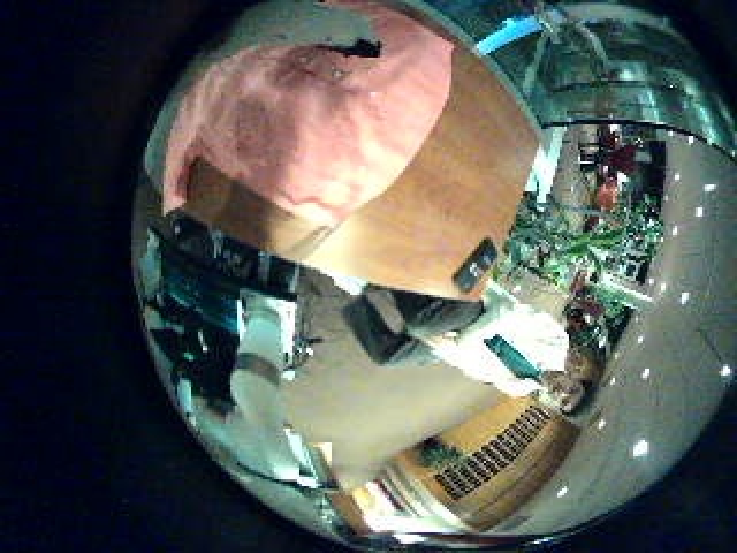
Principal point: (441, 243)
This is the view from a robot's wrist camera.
Q: What's the z-distance of the point at (466, 127) from the camera (cm)?
A: Roughly 35.0 centimeters.
Q: Which has more distance from the camera: the point at (383, 291) or the table @ (450, 173)?
A: The point at (383, 291).
Q: Estimate how far from the lens the point at (321, 358) is. Answer in cm.
A: Roughly 97.3 centimeters.
Q: How far away does the point at (535, 342) sit from the point where this was shot (cm)?
A: Roughly 65.4 centimeters.
